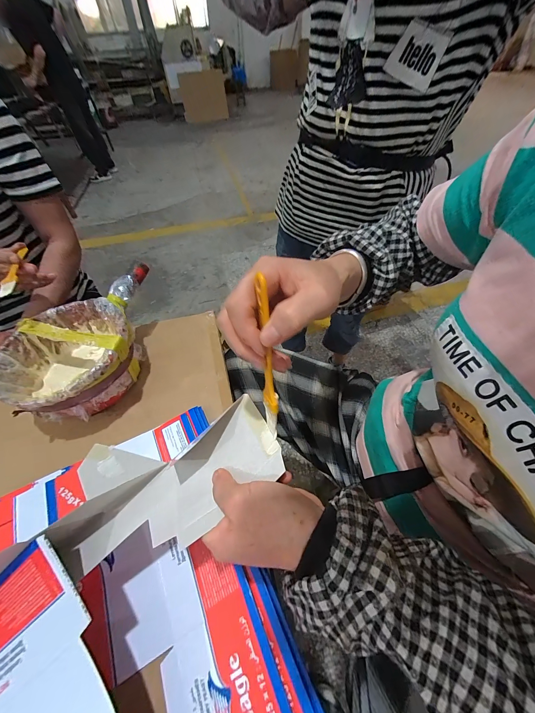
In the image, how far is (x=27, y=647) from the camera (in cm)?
22.5

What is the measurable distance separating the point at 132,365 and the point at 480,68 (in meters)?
0.715

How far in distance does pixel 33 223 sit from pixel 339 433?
0.776 m

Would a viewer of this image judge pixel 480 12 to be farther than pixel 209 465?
Yes

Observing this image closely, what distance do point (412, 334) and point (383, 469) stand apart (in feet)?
4.545

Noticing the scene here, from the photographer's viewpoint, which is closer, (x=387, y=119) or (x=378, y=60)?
(x=378, y=60)

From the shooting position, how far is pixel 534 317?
15.0cm

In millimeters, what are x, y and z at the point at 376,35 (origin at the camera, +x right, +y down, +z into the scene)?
(155, -458, 366)

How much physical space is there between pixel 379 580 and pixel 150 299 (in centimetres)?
193.9

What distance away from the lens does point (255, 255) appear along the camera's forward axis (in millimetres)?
2171

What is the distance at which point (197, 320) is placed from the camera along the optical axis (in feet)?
1.836

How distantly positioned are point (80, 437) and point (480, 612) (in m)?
0.493

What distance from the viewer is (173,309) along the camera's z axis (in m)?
1.787

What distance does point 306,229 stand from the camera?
63.4cm

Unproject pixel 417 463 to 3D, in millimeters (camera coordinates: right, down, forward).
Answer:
(168, 120, 287)

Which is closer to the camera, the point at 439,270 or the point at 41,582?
the point at 41,582

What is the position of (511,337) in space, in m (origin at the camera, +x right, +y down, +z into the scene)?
(0.150, -0.012, 0.158)

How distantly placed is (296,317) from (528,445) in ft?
0.493

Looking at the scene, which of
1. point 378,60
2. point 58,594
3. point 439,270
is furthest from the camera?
point 378,60

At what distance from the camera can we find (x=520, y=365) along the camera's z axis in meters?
0.152

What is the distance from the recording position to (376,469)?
1.048ft

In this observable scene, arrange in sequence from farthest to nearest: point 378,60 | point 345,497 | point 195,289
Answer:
point 195,289 → point 378,60 → point 345,497

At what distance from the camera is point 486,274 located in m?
0.183
